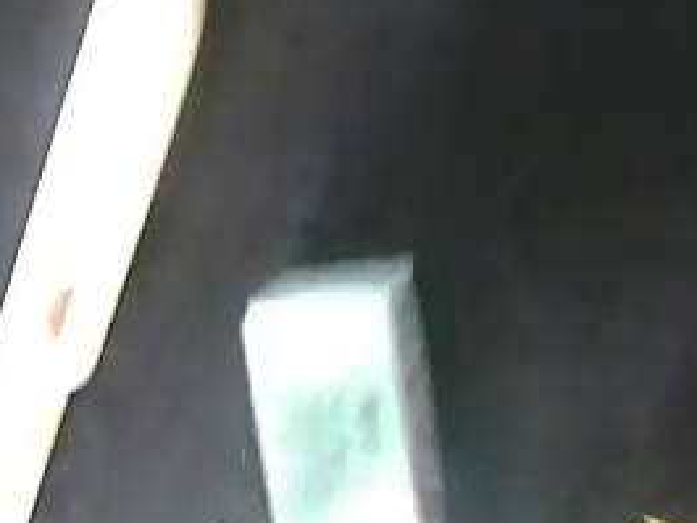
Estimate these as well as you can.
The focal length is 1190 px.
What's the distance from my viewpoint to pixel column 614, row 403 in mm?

I'd estimate 154 mm.

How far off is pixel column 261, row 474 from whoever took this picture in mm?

Somewhere near 170 mm.

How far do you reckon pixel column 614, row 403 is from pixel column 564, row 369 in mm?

Around 8 mm.

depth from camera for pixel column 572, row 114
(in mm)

146 mm.

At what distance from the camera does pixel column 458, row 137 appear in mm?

Around 151 mm.

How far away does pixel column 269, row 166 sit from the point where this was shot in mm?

Maybe 158 mm.

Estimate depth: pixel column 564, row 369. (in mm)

About 154 mm from the camera.

